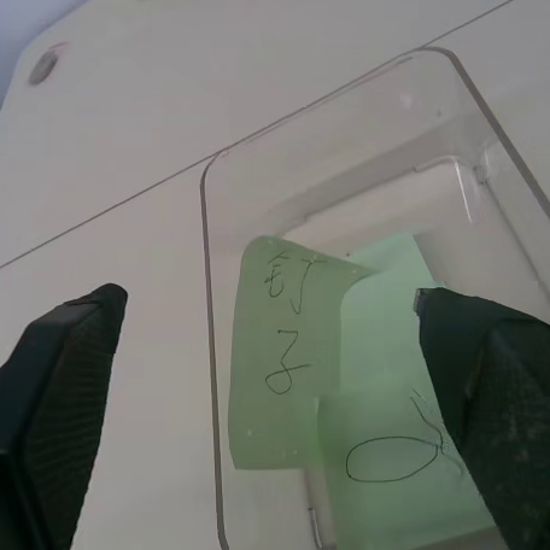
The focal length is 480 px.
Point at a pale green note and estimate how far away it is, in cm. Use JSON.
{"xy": [288, 355], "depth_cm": 18.3}
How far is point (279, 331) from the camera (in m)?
0.182
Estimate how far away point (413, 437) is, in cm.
16.5
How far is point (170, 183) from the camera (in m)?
0.317
